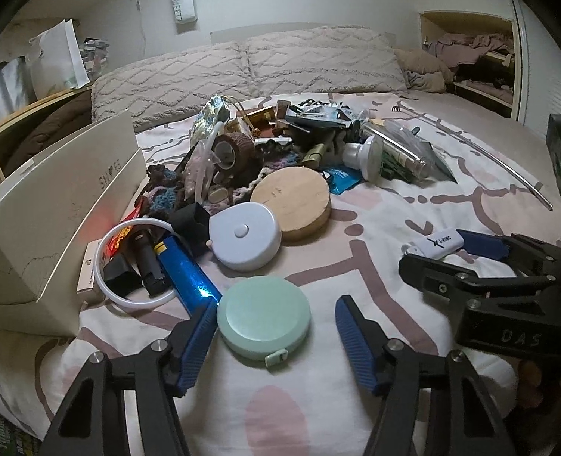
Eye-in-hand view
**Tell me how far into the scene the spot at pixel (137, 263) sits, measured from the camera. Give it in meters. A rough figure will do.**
0.15 m

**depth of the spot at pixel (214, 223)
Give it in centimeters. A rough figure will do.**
16 cm

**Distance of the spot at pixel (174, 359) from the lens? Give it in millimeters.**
63 mm

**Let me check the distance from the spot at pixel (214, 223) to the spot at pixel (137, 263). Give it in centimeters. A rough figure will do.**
7 cm

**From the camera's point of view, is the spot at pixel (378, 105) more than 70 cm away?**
No

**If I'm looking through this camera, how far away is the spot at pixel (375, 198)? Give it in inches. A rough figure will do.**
7 in

